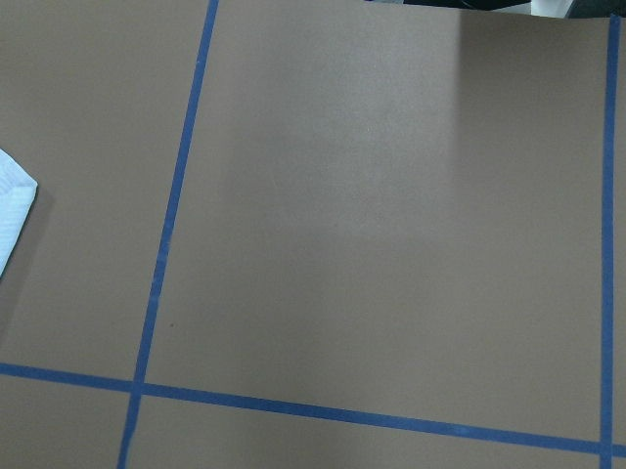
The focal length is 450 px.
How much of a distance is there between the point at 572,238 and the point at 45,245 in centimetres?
48.6

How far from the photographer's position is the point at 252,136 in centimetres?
43.8

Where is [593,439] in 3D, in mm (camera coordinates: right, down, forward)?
(232, 172, 374)

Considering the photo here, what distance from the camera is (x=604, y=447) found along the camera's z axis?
37.2 centimetres

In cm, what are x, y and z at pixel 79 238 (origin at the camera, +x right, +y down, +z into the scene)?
(-22.1, 0.5, 42.5)

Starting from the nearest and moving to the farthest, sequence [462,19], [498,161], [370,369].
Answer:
[370,369] → [498,161] → [462,19]

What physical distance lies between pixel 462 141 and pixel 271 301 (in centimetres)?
23.3

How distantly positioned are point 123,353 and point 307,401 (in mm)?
169

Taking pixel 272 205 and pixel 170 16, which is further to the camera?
pixel 170 16

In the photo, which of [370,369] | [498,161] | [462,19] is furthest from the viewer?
[462,19]

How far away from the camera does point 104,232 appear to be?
425 millimetres

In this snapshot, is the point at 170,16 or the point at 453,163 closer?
the point at 453,163

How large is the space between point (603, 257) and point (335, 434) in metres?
0.283

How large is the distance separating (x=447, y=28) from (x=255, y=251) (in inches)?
11.49

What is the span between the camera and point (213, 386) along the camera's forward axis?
39.4cm

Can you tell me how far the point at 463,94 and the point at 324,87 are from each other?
0.441 feet

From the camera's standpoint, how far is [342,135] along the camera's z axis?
0.434 metres

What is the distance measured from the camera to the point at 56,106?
453mm

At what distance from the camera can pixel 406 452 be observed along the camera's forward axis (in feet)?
1.239

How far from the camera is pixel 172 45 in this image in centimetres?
46.0

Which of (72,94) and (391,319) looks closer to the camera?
(391,319)

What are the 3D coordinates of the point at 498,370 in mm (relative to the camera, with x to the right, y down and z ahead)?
(158, 118, 387)

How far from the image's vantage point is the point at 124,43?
1.520ft
